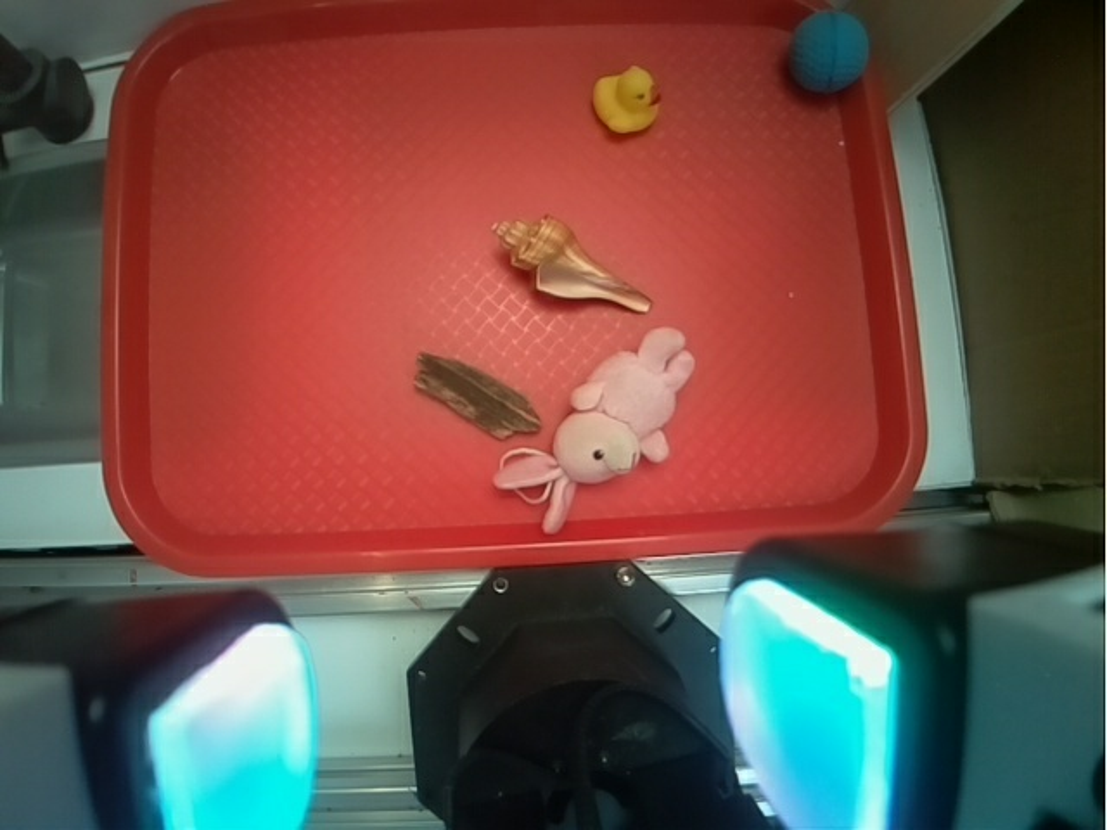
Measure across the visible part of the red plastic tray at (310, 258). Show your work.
Physical size: about 41.2 cm
Edge pixels: (104, 288), (910, 288)
Size in the image = 910 - 104 = 806 px
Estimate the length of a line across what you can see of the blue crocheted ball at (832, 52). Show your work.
Physical size: about 3.9 cm
Edge pixels: (789, 52), (869, 52)
Size in the image = 869 - 789 = 80 px
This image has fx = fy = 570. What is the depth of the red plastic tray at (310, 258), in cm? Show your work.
Distance = focal length * physical size / size in the image = 570 * 41.2 / 806 = 29.1 cm
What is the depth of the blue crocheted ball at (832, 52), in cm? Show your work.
Distance = focal length * physical size / size in the image = 570 * 3.9 / 80 = 27.8 cm
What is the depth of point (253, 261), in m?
0.289
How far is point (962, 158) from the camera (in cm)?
28.7
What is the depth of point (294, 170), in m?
0.292
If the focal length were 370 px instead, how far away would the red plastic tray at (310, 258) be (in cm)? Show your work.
Distance = focal length * physical size / size in the image = 370 * 41.2 / 806 = 18.9 cm
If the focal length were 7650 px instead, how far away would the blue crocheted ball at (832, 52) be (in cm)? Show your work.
Distance = focal length * physical size / size in the image = 7650 * 3.9 / 80 = 372.9 cm
